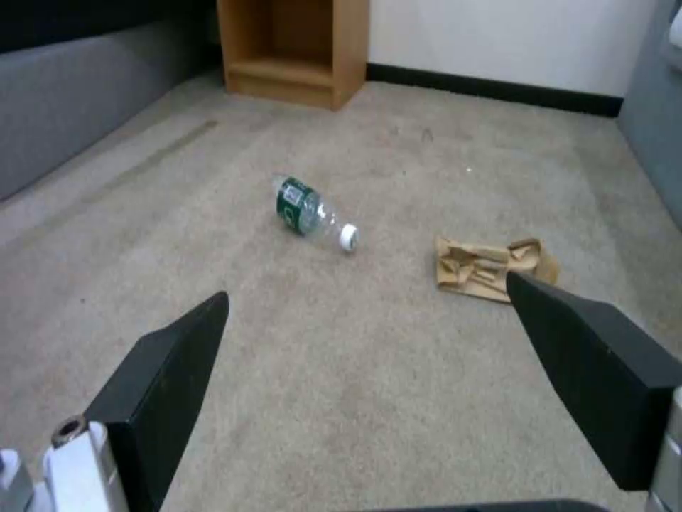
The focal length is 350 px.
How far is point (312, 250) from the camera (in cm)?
59.4
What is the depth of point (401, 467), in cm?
35.0
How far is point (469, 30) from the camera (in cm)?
114.9
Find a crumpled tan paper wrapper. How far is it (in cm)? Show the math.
Location: (490, 268)
Edges: (435, 271), (558, 271)
Size in the image = 558 − 435 = 123 px
True size ≈ 17.3 cm
Depth = focal length × true size ÷ size in the image = 350 × 17.3 ÷ 123 = 49.2 cm
